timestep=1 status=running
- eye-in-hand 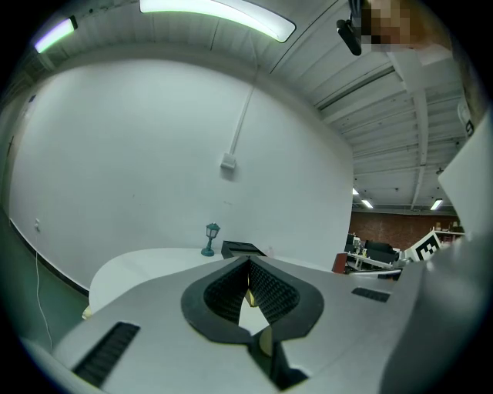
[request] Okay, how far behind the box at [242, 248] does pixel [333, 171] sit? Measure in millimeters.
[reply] Around 628 millimetres deeper.
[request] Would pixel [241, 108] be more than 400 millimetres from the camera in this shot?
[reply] Yes.
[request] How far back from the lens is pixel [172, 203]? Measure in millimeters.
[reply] It's about 625 millimetres away.
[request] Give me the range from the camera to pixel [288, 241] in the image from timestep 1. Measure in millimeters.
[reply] Looks like 958 millimetres.
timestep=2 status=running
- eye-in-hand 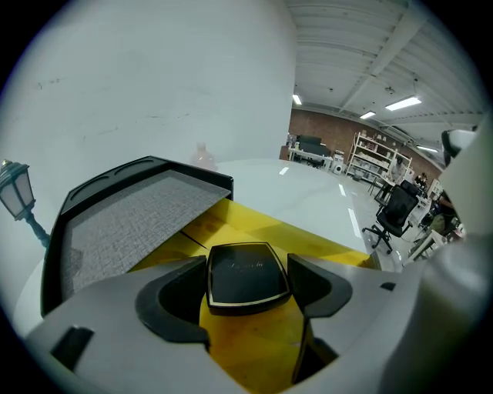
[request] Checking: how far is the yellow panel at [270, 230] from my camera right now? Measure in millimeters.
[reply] Maybe 133 millimetres.
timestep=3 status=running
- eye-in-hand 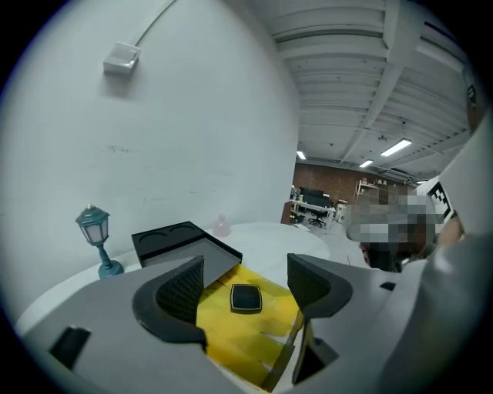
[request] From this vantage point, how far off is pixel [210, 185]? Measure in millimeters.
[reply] About 519 millimetres.
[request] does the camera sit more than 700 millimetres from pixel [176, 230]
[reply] No.
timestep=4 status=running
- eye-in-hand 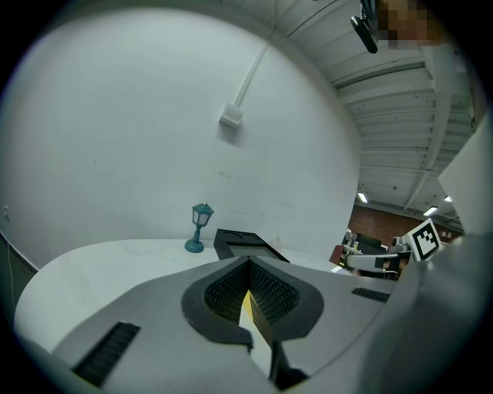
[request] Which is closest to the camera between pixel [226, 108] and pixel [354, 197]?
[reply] Pixel [226, 108] is nearer.
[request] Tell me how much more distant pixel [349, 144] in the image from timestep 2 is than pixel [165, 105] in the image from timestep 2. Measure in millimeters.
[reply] Pixel [349, 144] in the image from timestep 2 is 3368 millimetres farther back.
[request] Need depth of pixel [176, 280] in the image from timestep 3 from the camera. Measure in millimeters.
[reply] Roughly 50 millimetres from the viewpoint.
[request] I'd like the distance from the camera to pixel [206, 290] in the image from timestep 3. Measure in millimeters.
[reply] Depth: 222 millimetres.
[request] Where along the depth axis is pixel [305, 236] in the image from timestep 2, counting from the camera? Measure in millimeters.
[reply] The camera is 114 millimetres from pixel [305, 236] in the image from timestep 2.
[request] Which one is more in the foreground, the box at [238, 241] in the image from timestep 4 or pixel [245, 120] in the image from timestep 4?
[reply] The box at [238, 241] in the image from timestep 4.
